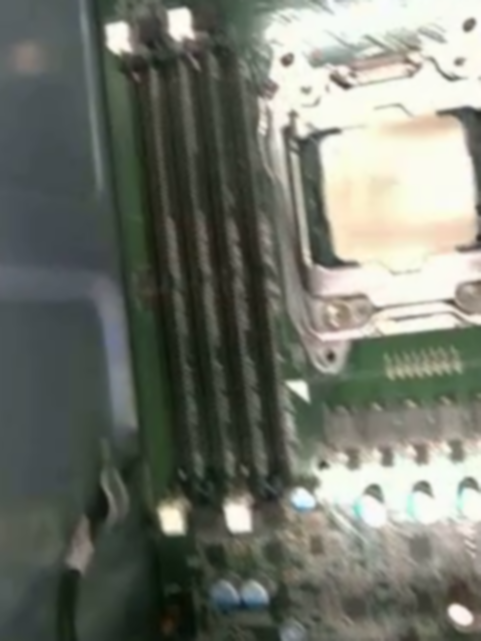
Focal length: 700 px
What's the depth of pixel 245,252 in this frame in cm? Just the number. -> 22.3
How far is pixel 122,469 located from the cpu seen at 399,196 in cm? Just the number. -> 12.1
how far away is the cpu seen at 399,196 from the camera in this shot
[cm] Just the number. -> 20.5
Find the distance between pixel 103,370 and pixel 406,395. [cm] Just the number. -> 9.4
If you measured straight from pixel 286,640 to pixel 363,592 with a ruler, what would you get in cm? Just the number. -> 2.9
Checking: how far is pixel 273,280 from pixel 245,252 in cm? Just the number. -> 1.3
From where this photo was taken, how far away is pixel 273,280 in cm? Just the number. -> 22.2
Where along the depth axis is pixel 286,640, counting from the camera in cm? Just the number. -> 22.7
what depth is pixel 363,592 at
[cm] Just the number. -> 22.1
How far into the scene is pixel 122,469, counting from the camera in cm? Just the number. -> 22.6
